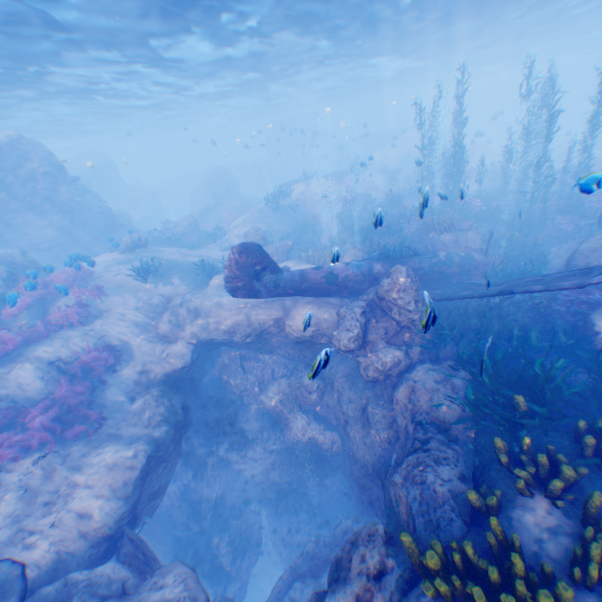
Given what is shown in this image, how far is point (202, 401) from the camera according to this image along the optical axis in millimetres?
14453

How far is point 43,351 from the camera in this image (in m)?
10.8

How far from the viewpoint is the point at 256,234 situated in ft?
61.3

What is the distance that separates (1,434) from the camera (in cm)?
816

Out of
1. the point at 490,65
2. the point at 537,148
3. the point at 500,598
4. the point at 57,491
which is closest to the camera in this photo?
the point at 500,598

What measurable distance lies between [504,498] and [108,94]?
113 feet

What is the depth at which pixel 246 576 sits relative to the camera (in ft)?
40.1

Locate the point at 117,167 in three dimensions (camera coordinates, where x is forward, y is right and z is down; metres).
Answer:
(40.38, -24.67, -17.85)

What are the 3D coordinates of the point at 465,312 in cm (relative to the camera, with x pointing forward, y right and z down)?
(977, 533, 38)

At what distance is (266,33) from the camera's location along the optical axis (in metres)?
18.5

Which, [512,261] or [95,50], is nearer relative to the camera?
[512,261]

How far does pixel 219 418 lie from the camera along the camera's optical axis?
13.2 metres

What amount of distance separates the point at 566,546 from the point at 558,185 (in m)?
27.9

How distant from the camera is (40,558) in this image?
655 cm

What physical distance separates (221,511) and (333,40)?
30.3m

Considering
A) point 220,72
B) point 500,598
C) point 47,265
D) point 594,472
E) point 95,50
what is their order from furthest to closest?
1. point 220,72
2. point 95,50
3. point 47,265
4. point 594,472
5. point 500,598

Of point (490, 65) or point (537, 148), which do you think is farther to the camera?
point (490, 65)

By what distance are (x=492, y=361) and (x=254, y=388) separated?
9.24 m

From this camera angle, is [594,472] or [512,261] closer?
[594,472]

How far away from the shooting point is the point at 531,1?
21438mm

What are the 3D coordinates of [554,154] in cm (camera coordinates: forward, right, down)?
(3741, 3150, -1818)

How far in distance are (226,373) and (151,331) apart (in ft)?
12.4

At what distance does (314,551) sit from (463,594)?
26.4 ft
